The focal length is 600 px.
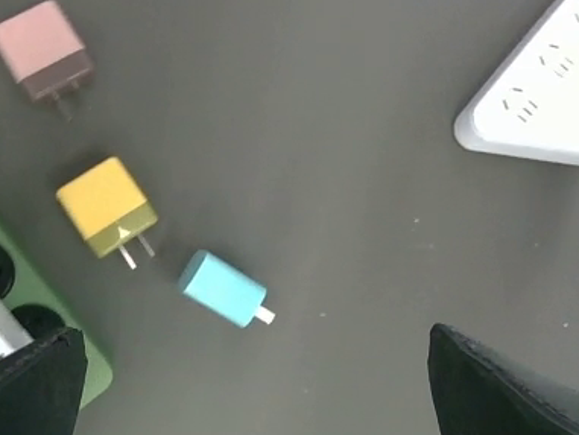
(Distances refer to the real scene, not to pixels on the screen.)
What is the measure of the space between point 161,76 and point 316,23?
10.8cm

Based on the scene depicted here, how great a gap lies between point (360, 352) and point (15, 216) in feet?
0.78

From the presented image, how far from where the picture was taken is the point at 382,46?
0.41 m

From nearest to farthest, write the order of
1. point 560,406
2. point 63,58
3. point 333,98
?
point 560,406 → point 63,58 → point 333,98

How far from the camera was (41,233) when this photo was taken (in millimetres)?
340

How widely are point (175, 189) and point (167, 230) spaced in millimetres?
26

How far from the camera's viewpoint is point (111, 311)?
351mm

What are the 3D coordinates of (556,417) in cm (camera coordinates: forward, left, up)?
(8.9, -4.0, -3.0)

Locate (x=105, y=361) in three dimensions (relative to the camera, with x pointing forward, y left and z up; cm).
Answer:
(32.1, 10.3, -8.0)

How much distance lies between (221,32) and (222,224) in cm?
11.9

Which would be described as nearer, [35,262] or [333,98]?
[35,262]

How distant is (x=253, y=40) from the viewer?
0.38m

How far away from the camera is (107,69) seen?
0.35 meters

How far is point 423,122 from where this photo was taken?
0.42 m

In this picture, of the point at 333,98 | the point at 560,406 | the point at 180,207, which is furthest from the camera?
the point at 333,98

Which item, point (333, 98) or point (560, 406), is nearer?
point (560, 406)

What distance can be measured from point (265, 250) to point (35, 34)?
182 millimetres

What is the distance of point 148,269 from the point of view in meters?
0.36

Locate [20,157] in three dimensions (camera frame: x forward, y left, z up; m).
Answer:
(0.338, 0.156, 0.035)

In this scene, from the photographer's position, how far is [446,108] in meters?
0.42

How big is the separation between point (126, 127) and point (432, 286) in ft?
0.76

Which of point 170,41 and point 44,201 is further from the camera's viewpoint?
point 170,41

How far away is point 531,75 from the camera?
1.347ft
